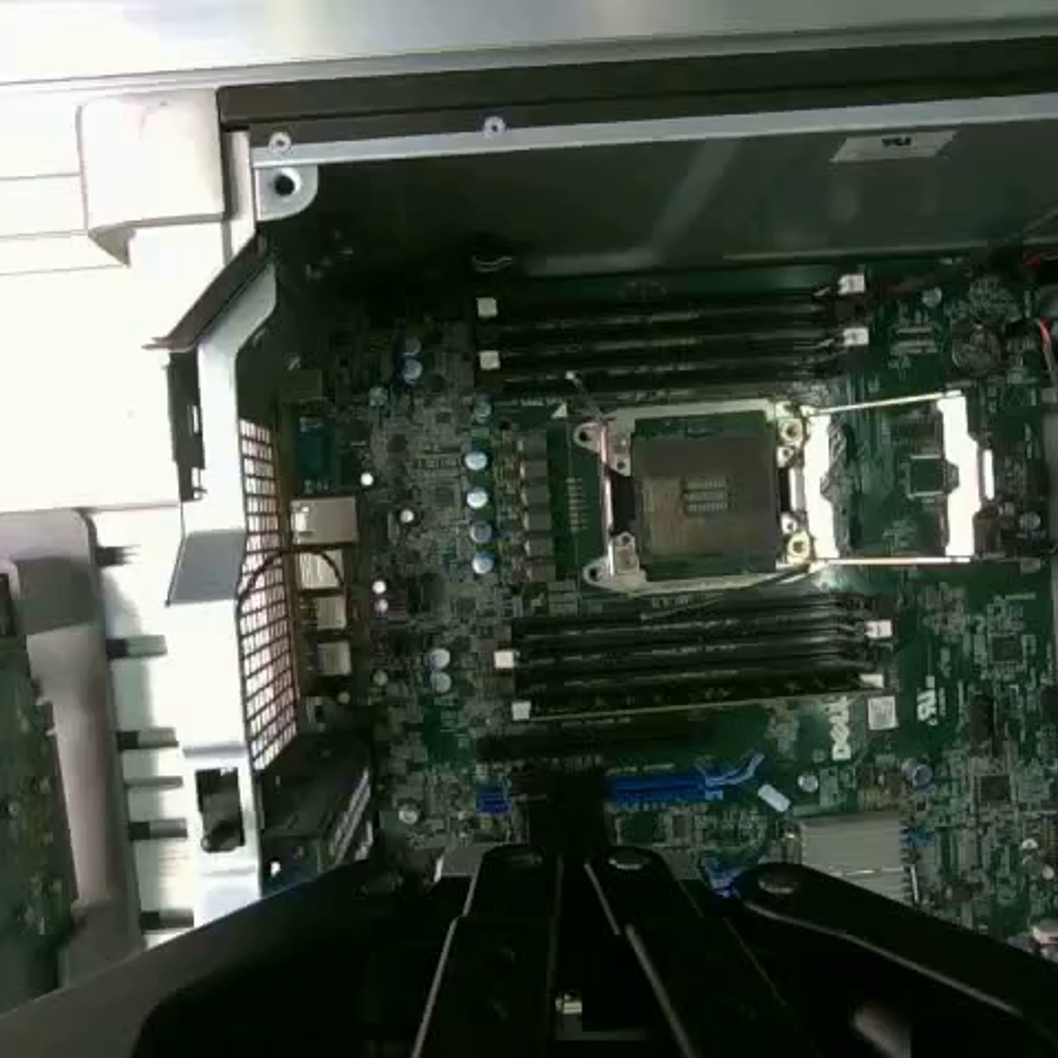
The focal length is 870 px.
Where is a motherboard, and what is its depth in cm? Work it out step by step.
Location: (691, 541)
Opposite edges: (662, 277), (674, 854)
Apparent size = sqrt((674 - 662)**2 + (854 - 277)**2) = 577 px
Physical size ~ 23.6 cm
Distance from the camera = focal length * physical size / apparent size = 870 * 23.6 / 577 = 35.6 cm
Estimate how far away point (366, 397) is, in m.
0.349
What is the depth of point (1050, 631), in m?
0.358
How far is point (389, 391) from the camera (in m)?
0.349
